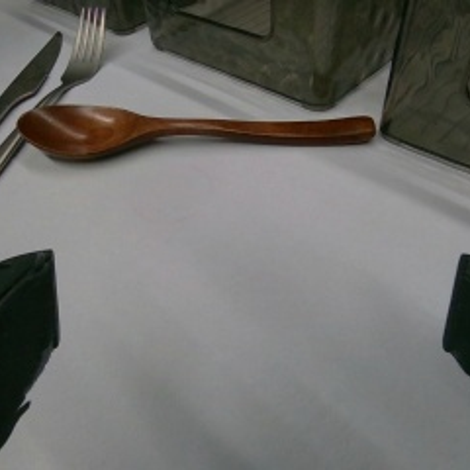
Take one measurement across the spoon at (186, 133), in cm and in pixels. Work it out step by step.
Actual size ≈ 17.6 cm
Opposite edges: (22, 133), (373, 133)
Size in pixels = 373 - 22 = 351 px
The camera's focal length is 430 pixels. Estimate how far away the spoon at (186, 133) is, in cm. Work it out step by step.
Depth = focal length · actual size / size in pixels = 430 · 17.6 / 351 = 21.6 cm
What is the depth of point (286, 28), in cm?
21.0
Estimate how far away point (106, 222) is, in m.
0.19
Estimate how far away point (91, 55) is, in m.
0.30
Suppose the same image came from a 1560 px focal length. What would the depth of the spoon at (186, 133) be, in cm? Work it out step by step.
Depth = focal length · actual size / size in pixels = 1560 · 17.6 / 351 = 78.2 cm
